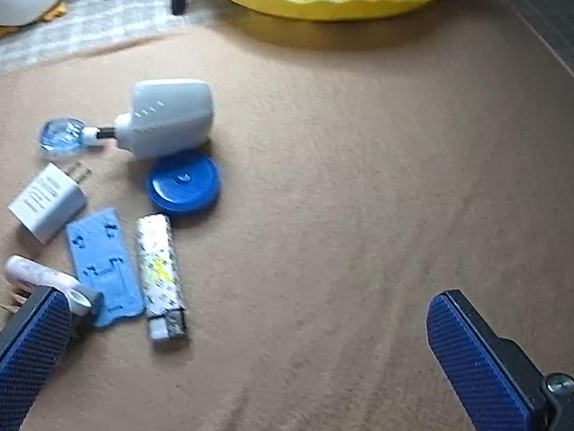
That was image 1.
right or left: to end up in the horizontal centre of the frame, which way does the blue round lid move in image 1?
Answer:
Right
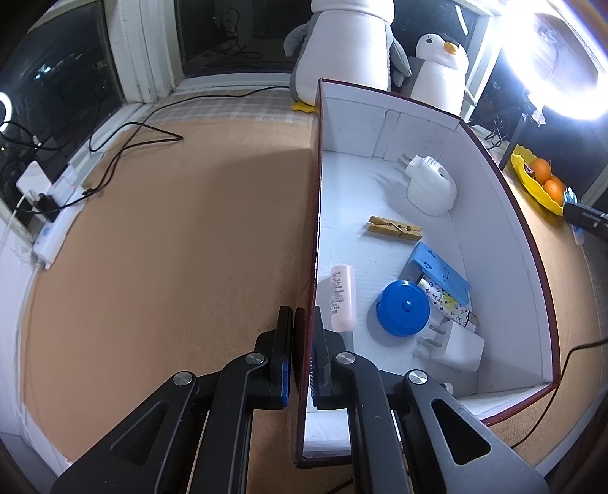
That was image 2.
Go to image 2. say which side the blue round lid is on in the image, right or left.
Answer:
Right
